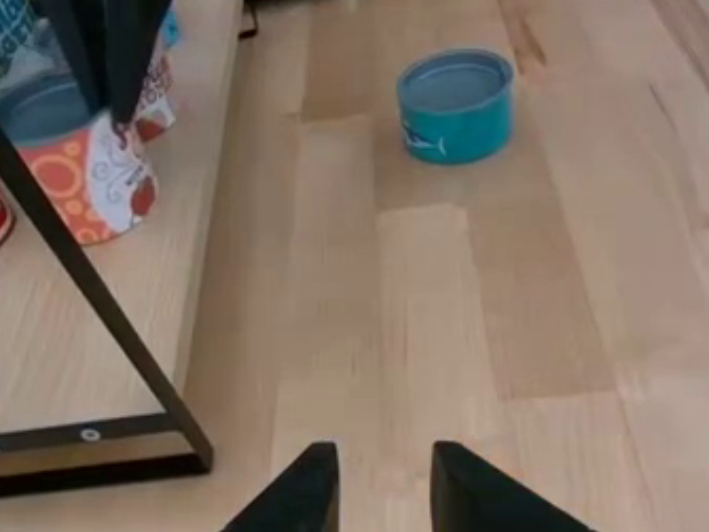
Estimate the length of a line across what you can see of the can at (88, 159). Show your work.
Actual size ≈ 8.1 cm
Opposite edges: (38, 81), (131, 225)
Size in pixels = √((131 − 38)² + (225 − 81)²) = 171 px
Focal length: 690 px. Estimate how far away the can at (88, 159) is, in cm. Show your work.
Distance = focal length × actual size ÷ size in pixels = 690 × 8.1 ÷ 171 = 32.7 cm
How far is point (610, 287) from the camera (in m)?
0.309
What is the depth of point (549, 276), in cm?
32.0
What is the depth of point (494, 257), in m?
0.335
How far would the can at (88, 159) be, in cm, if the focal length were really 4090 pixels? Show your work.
Distance = focal length × actual size ÷ size in pixels = 4090 × 8.1 ÷ 171 = 193.7 cm
